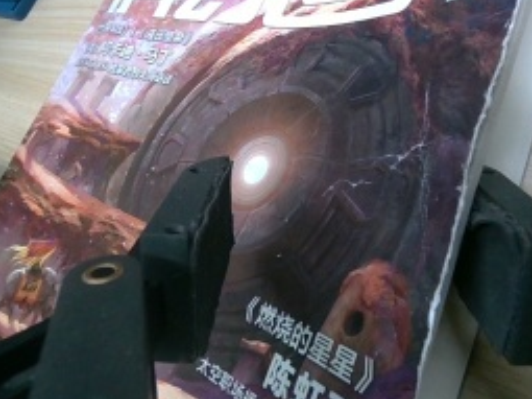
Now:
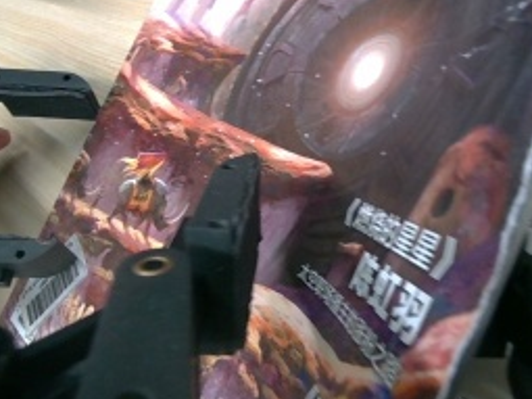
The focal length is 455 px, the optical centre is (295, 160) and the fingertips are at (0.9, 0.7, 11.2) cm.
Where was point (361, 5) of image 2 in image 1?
[248, 103]
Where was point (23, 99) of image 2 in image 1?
out of view
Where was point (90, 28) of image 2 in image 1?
out of view
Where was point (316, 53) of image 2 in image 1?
[206, 145]
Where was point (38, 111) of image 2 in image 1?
out of view
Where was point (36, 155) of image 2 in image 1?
out of view
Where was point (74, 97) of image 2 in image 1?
out of view
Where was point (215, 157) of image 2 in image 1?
[109, 245]
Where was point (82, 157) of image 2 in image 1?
out of view
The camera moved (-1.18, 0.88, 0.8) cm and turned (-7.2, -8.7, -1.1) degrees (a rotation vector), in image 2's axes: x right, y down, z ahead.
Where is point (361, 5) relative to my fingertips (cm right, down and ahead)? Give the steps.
Match in image 1: (248, 103)
Lens distortion: small
Corrected for the turn = (248, 103) rotated by (7.2, 8.7, 1.1) degrees = (319, 44)
Parallax in x = 319 - 361 = -42 px
Pixels from centre = 319 - 295 = 24 px
Depth = (focal length · move right - pixels from centre · move ahead) / parallax = (455 · (-1.18) - 24 · 0.8) / (-42) = (-536.9 - 19.2) / (-42) = -556.1 / (-42) = 13.2 cm
Right of the camera = (x - centre x) · depth / focal length = (361 - 295) · 13.2 / 455 = 1.9 cm
Down from the camera = (y - centre y) · depth / focal length = (5 - 160) · 13.2 / 455 = -4.5 cm
From the fingertips = (right, down, depth) - fingertips = (1.9, -4.5, 13.2) - (0.9, 0.7, 11.2) = (1.0, -5.2, 2.0) cm
Would the fingertips close on that exact spot? no
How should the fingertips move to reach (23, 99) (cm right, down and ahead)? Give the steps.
Match in image 1: out of view, so can't triangulate
Depth by eye ≈ 18.5 cm
Right of the camera = (x - centre x) · depth / focal length = (23 - 295) · 18.5 / 455 = -11.1 cm
Down from the camera = (y - centre y) · depth / focal length = (99 - 160) · 18.5 / 455 = -2.5 cm
From the fingertips = (right, down, depth) - fingertips = (-11.1, -2.5, 18.5) - (0.9, 0.7, 11.2) = (-12.0, -3.2, 7.3) cm
Would the fingertips close on that exact spot? no
